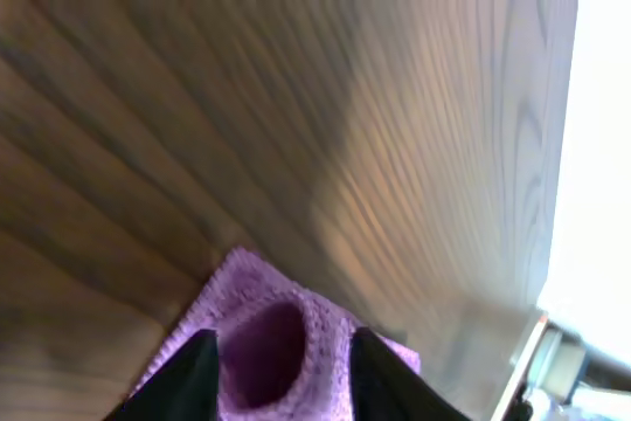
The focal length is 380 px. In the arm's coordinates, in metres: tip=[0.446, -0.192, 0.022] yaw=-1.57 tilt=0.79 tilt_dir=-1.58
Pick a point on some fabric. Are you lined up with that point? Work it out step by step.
Fabric: at (283, 331)
Going straight down, the gripper lands at: (206, 294)
Gap right in the picture: about 0.015 m
Gap up in the picture: about -0.013 m
Picture right, in the arm's axes = (cos(yaw), sin(yaw)) = (cos(-1.57), sin(-1.57)) = (0.001, -1.000)
Picture up, in the arm's axes = (-sin(yaw), cos(yaw)) = (1.000, 0.001)
Move = gap right * picture right + gap up * picture up = 0.015 * (0.001, -1.000) + (-0.013) * (1.000, 0.001) = (-0.013, -0.015) m
Target = tip + move = (0.446, -0.192) + (-0.013, -0.015) = (0.433, -0.207) m
Length of the move = sqrt((-0.013)^2 + (-0.015)^2) = 0.01985 m
Lined up (within 0.02 m)? 0.01985 < 0.02, so yes
